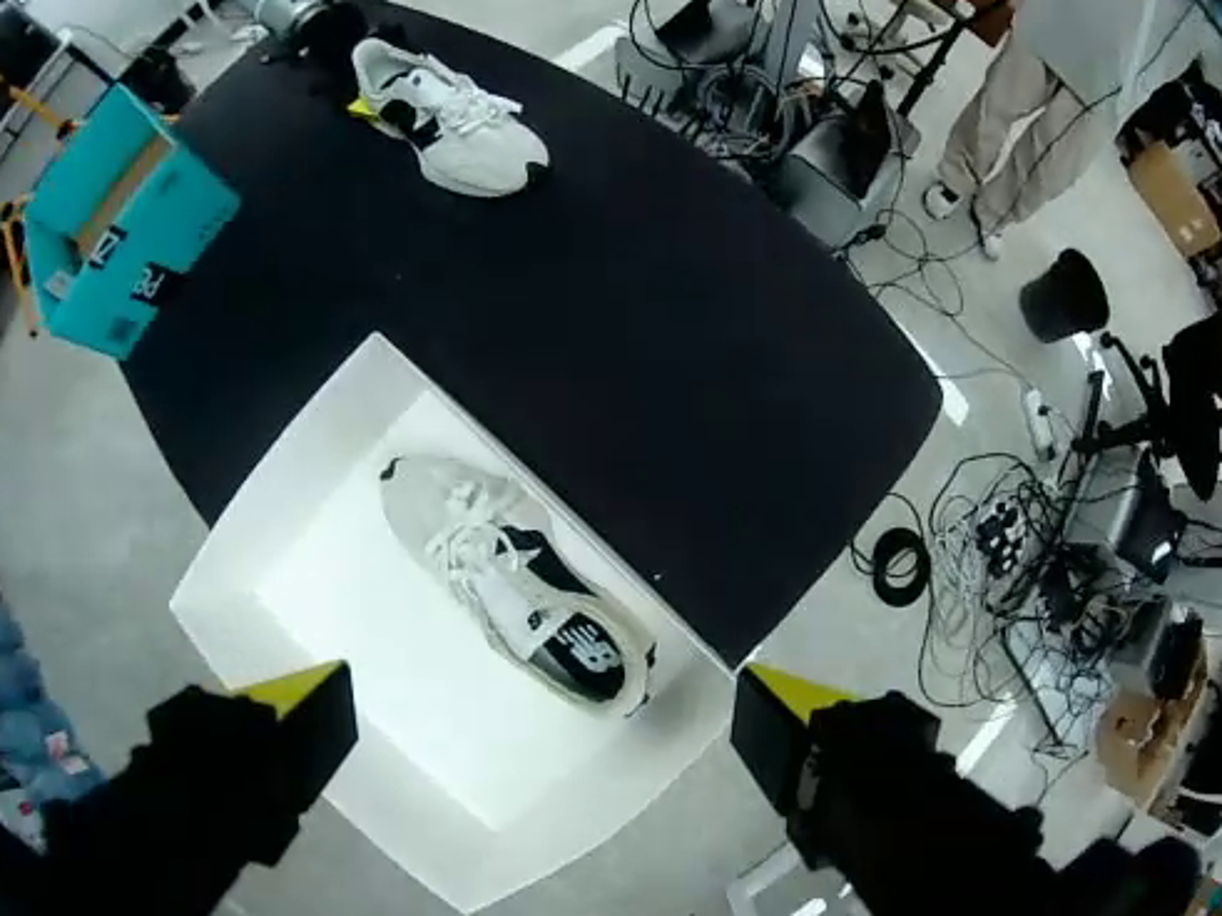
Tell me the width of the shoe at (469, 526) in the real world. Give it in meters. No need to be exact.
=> About 0.08 m
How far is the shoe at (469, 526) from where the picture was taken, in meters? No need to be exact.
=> About 0.41 m
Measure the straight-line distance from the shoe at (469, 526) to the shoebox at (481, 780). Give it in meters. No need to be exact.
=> About 0.28 m
